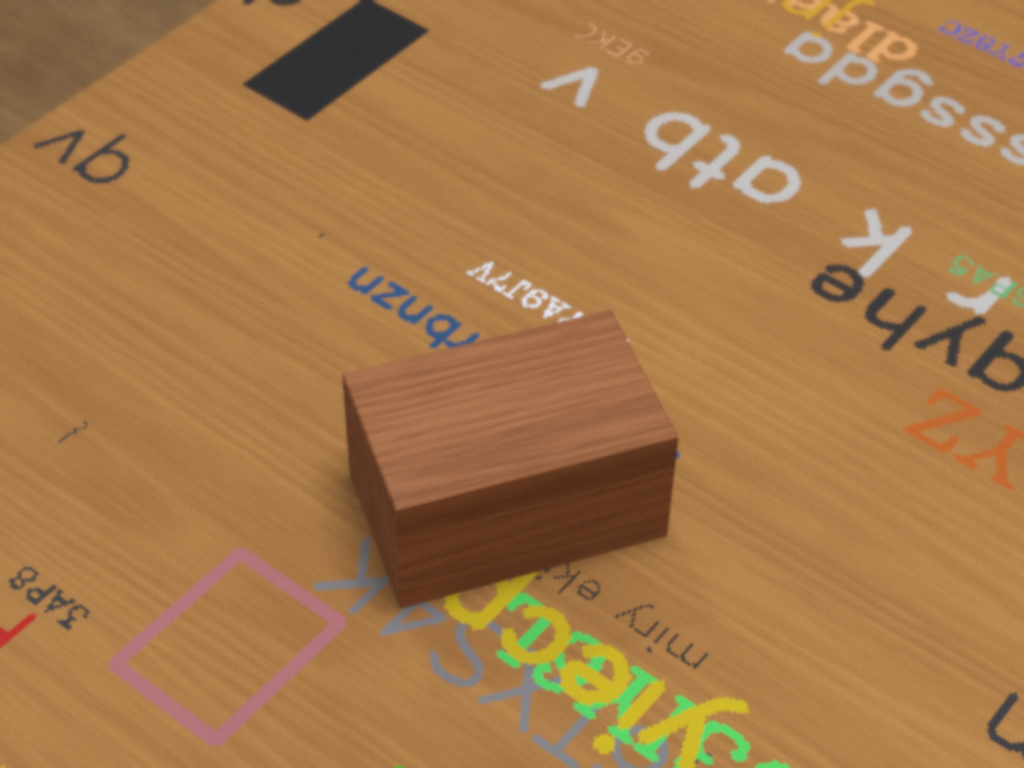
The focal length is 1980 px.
Compute the depth of the block located at (508,456) in camera coordinates. In cm, please. Reply in plain English.
It's about 33.5 centimeters away.
Under 90 centimeters from the camera, the point at (202,530)?
yes
For this image, determine the depth of the point at (387,374). In cm, please. Reply in plain English.
Roughly 34.7 centimeters.
How far is the block located at (508,456) away from the point at (387,374), in cm? Reply in plain English.
It comes to 2.8 centimeters.
Not the pixel distance, the real one: how far is the point at (202,530) from the point at (349,300), in cm? Reply in plain English.
Approximately 6.3 centimeters.
The point at (349,300) and the point at (317,754): which of them is farther from the lens? Reply in plain English.
That would be the point at (349,300).
the depth at the point at (516,709), in cm? Reply in plain English.
Depth: 33.5 centimeters.
